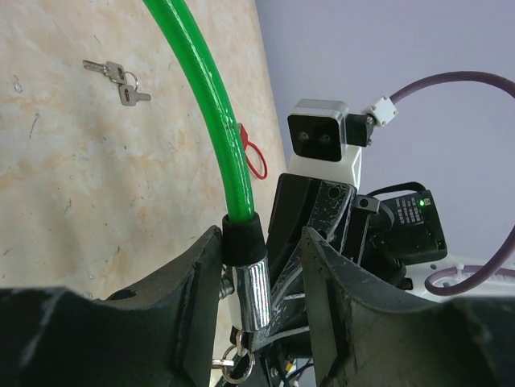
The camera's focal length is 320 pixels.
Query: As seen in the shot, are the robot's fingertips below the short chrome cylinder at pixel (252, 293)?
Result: No
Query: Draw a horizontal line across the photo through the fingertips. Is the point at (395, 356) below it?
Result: Yes
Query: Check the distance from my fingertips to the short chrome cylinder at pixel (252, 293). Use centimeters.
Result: About 2.7 cm
